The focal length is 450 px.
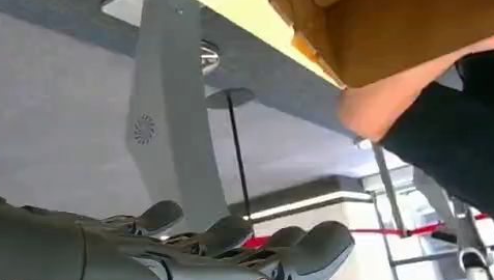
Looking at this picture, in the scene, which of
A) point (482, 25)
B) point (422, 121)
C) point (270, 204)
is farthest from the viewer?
point (270, 204)

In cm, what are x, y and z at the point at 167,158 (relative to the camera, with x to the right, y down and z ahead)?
(-23.0, 5.2, 127.5)

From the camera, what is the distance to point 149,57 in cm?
138.3

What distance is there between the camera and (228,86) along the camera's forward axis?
2.433 m

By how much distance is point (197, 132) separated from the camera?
1392mm

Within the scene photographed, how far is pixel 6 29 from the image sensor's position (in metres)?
1.568

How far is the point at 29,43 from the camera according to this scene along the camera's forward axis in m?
1.678

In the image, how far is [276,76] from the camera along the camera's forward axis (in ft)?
7.980

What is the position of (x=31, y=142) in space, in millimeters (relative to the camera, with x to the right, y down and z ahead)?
(-1287, 16, 2587)

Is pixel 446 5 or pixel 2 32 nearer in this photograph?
pixel 446 5

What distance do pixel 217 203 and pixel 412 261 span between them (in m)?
5.150

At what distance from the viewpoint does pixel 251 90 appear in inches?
100.43

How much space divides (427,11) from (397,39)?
0.86 inches

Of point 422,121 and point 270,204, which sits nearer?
point 422,121

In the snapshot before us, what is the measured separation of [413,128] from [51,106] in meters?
1.998

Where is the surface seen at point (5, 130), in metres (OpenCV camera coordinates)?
(-1.333, -0.054, 2.380)

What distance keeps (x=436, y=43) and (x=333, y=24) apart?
0.066 metres

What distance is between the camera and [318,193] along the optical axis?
5469 millimetres

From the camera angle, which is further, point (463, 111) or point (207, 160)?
point (207, 160)

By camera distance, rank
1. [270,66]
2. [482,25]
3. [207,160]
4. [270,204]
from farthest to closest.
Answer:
[270,204], [270,66], [207,160], [482,25]

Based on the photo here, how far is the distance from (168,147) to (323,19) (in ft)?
3.369

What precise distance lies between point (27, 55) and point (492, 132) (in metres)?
1.675

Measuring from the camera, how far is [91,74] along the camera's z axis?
1.988 meters
